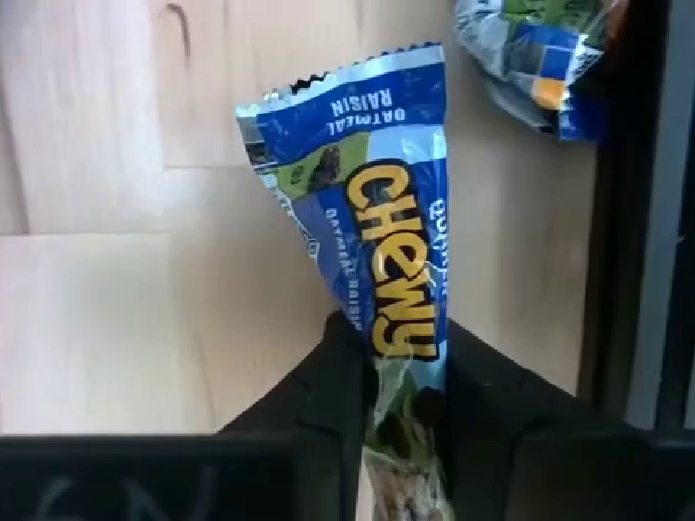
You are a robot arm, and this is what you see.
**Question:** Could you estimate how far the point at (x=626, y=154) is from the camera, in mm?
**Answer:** Close to 93 mm.

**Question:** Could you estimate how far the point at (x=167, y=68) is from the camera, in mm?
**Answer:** Close to 98 mm.

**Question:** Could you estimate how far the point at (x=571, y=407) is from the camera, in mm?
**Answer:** Close to 64 mm.

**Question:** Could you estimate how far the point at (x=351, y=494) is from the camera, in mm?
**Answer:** Close to 70 mm.

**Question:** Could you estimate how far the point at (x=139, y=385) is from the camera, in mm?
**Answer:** Close to 112 mm.

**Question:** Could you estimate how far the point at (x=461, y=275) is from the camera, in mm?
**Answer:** Close to 108 mm.

